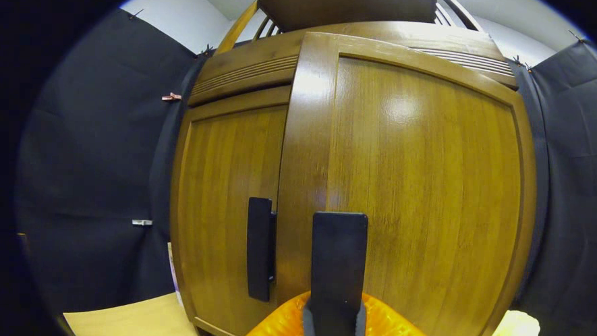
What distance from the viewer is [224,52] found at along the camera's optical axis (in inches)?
15.18

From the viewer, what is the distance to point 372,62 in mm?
161

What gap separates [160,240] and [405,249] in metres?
0.991

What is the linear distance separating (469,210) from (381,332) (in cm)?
13.5

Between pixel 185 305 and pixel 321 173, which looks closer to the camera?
pixel 321 173

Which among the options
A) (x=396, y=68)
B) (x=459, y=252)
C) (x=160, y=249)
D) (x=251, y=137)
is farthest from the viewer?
(x=160, y=249)

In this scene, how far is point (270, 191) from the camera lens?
271mm

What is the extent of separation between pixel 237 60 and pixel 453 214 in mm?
425

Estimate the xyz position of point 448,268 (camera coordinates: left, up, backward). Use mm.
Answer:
(-123, -92, -127)

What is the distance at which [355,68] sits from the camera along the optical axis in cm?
16.1

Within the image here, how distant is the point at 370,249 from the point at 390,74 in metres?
0.164

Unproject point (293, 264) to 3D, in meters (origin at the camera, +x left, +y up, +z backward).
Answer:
(0.005, -0.077, -0.141)

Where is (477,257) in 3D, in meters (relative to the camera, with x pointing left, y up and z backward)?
(-0.155, -0.085, -0.124)

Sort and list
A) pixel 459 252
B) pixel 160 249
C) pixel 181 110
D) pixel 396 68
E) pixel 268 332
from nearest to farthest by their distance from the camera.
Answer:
pixel 268 332, pixel 459 252, pixel 396 68, pixel 160 249, pixel 181 110

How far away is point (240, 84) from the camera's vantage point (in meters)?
0.323

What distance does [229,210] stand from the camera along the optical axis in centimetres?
29.1

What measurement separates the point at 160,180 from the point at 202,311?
28.82 inches

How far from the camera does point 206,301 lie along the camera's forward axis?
0.294 metres

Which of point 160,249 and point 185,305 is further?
point 160,249

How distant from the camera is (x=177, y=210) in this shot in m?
0.330

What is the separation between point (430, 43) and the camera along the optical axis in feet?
0.721

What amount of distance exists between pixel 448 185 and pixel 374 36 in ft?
0.901
